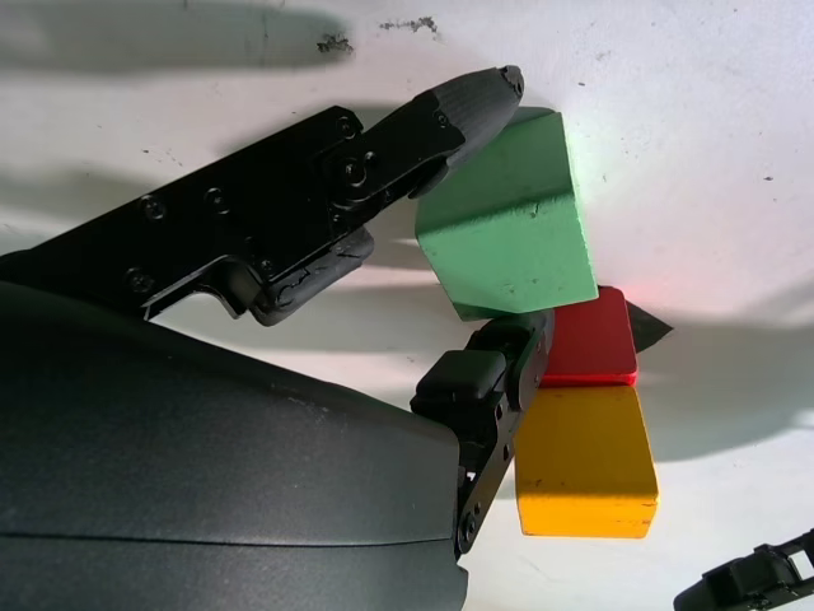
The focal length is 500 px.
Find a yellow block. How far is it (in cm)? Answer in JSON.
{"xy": [583, 461], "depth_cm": 18.0}
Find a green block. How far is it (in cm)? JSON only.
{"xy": [499, 228], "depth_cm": 14.9}
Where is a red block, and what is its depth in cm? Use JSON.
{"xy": [592, 349], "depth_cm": 20.5}
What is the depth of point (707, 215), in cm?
19.3
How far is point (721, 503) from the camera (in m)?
0.39
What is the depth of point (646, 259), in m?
0.21
